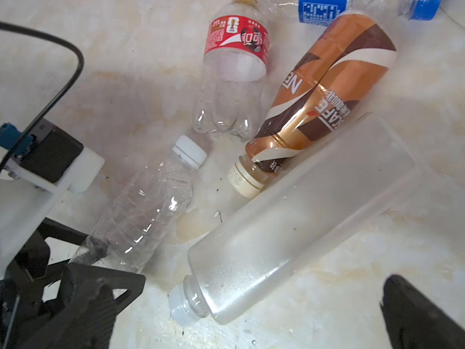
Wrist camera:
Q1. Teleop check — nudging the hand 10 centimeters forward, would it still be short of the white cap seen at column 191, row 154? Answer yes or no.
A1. yes

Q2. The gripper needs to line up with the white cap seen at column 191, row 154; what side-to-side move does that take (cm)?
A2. left 5.4 centimeters

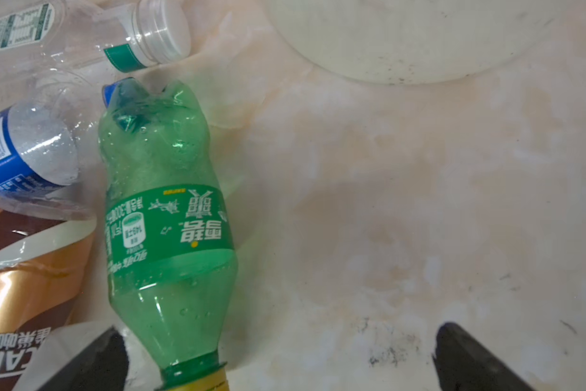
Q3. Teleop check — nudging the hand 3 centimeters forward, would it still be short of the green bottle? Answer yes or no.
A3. yes

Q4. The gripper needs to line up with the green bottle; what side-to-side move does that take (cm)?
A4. left 4.8 centimeters

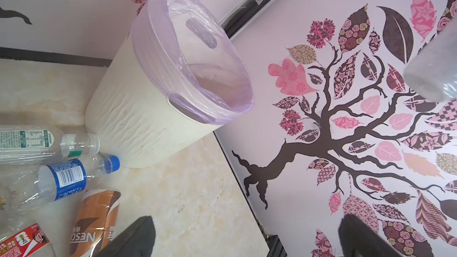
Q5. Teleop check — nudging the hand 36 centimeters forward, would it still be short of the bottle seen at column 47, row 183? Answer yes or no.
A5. no

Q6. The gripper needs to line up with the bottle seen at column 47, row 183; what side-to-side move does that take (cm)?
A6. left 30.2 centimeters

